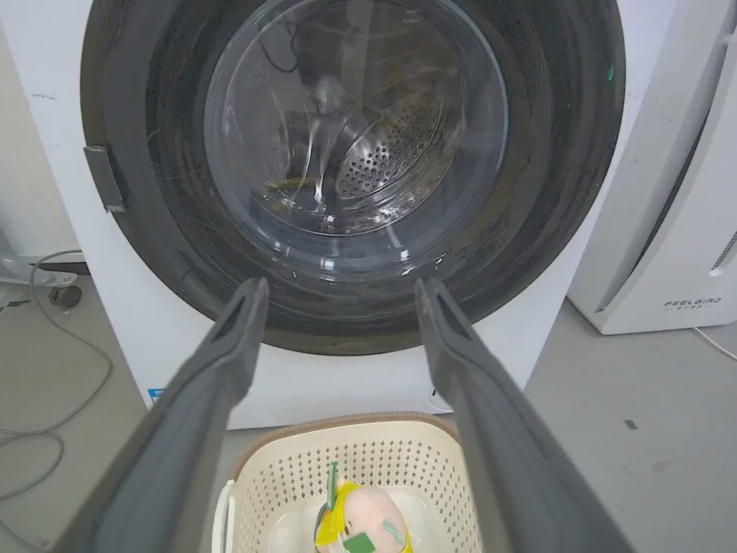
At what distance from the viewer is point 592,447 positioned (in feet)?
2.132

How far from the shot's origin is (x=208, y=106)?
345 millimetres

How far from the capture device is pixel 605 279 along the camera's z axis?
2.752 ft

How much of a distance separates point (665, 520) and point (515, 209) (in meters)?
0.535

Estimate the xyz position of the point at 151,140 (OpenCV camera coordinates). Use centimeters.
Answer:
(-19.7, -12.4, 32.4)

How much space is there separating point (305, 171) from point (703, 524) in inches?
29.76

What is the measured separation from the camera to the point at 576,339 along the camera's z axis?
0.870 m

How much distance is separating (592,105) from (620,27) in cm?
6.3

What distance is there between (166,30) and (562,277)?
51.6 cm

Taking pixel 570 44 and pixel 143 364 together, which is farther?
pixel 143 364

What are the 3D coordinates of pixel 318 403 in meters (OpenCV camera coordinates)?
(-0.079, 0.198, 0.586)

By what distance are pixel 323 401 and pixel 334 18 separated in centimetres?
50.1

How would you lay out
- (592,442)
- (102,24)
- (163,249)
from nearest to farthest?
(102,24) < (163,249) < (592,442)

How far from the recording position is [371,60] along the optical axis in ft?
1.195

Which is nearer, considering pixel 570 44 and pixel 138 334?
pixel 570 44

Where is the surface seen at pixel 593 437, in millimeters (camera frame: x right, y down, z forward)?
(389, 280, 667)

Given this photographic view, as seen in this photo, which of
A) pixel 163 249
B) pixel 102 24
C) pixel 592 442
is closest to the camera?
pixel 102 24

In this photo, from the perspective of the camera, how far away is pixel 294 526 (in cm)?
51.7

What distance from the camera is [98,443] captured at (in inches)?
23.63

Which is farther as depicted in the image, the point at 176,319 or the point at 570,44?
the point at 176,319

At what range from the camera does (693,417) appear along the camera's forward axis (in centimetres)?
70.4

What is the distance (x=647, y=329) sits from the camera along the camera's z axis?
870mm
